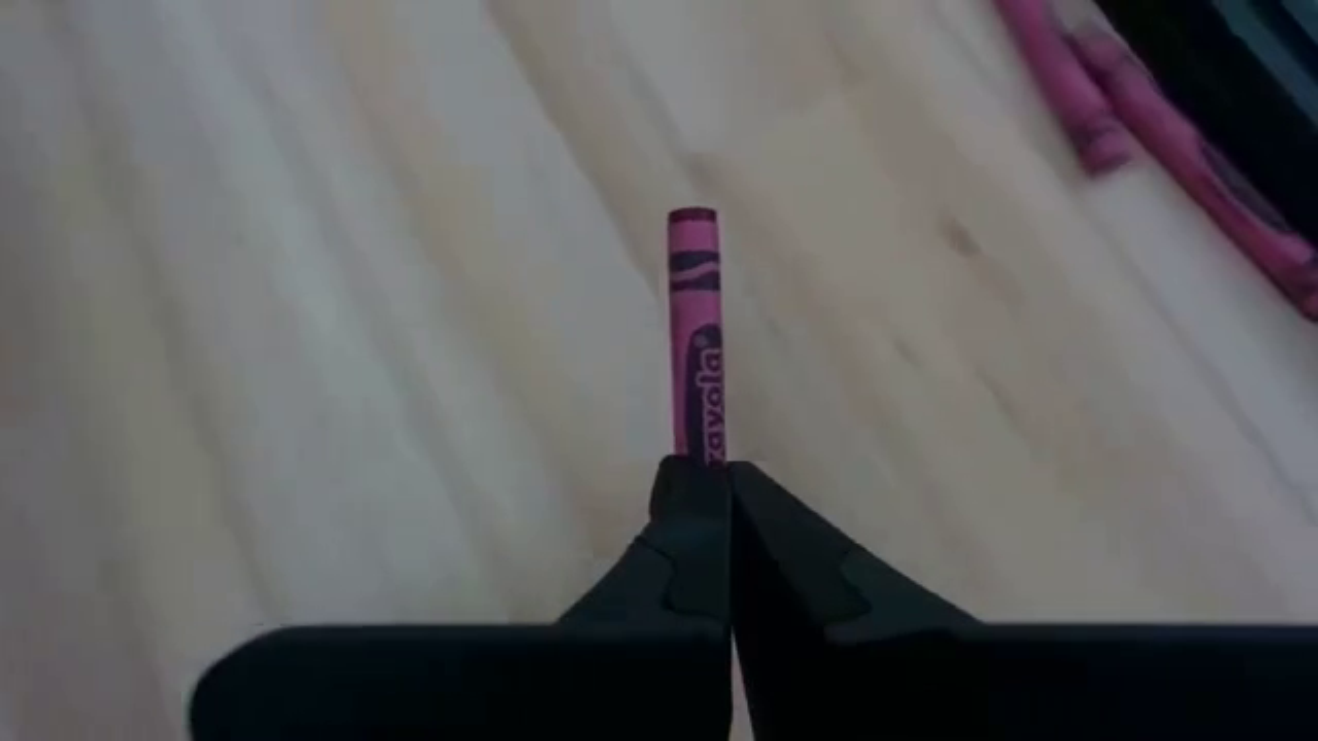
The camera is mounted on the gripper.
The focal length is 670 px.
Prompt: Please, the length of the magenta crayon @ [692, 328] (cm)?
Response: 4.0 centimeters

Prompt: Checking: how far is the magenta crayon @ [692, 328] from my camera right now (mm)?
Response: 108 millimeters

